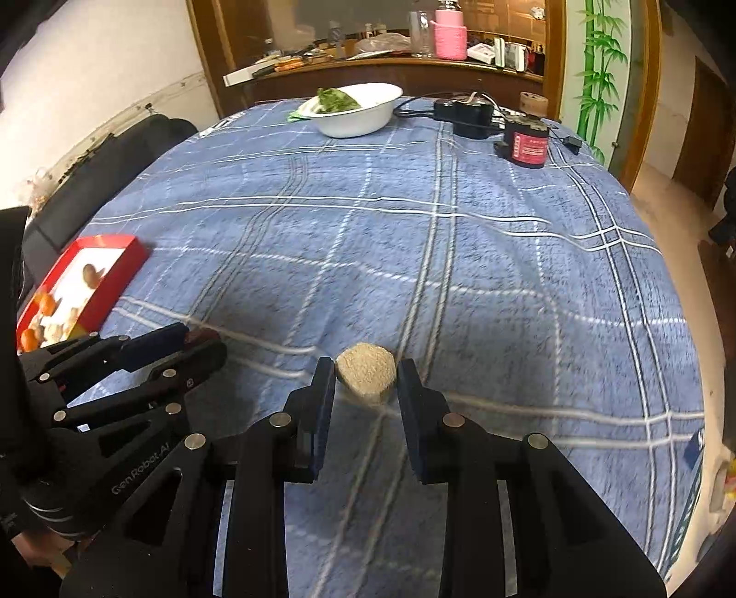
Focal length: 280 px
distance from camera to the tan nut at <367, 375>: 11.1 cm
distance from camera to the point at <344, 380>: 11.2 cm
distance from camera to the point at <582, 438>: 9.4 cm
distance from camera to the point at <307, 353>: 15.0 cm
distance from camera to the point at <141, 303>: 19.4 cm
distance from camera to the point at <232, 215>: 25.0 cm
